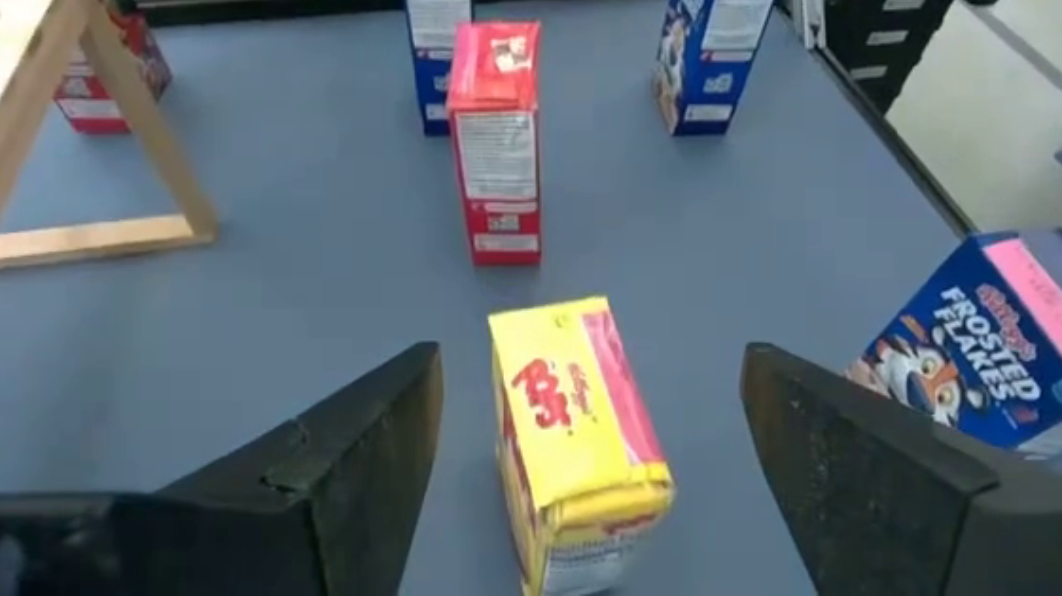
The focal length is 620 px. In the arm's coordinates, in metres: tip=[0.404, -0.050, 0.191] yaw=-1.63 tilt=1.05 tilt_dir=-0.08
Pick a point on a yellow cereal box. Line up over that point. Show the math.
Yellow cereal box: pixel (585, 479)
Spot straight below the gripper: (566, 508)
Error right in the image ≈ 0.005 m
Error up in the image ≈ 0.006 m
Image right, in the arm's axes = (cos(yaw), sin(yaw)) = (cos(-1.63), sin(-1.63)) = (-0.059, -0.998)
Image up, in the arm's axes = (-sin(yaw), cos(yaw)) = (0.998, -0.059)
Move = error right × image right + error up × image up = 0.005 × (-0.059, -0.998) + 0.006 × (0.998, -0.059) = (0.006, -0.005) m
Target = tip + move = (0.404, -0.050) + (0.006, -0.005) = (0.410, -0.055) m
Distance to move = √(0.006² + (-0.005)²) = 0.008 m
Already lined up (within 0.02 m)? 0.008 < 0.02, so yes
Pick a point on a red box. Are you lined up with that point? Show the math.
Red box: pixel (493, 72)
Spot straight below the gripper: (566, 508)
Error right in the image ≈ -0.030 m
Error up in the image ≈ 0.195 m
Image right, in the arm's axes = (cos(yaw), sin(yaw)) = (cos(-1.63), sin(-1.63)) = (-0.059, -0.998)
Image up, in the arm's axes = (-sin(yaw), cos(yaw)) = (0.998, -0.059)
Move = error right × image right + error up × image up = -0.030 × (-0.059, -0.998) + 0.195 × (0.998, -0.059) = (0.196, 0.018) m
Target = tip + move = (0.404, -0.050) + (0.196, 0.018) = (0.600, -0.032) m
Distance to move = √(0.196² + 0.018²) = 0.197 m
Lined up (within 0.02 m)? 0.197 ≥ 0.02, so no
